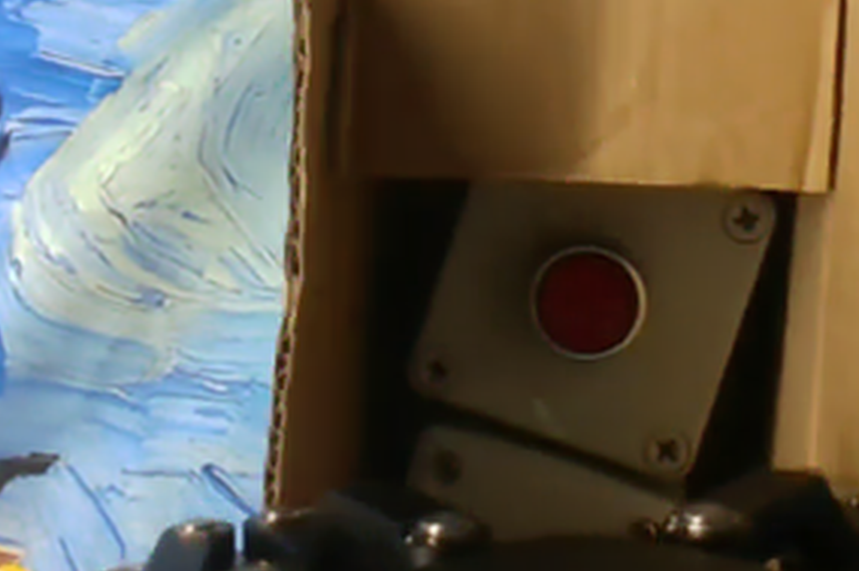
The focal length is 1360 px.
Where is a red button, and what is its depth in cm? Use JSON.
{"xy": [585, 279], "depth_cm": 32.6}
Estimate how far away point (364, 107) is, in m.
0.297
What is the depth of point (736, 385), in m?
0.345
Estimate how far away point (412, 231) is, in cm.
34.3
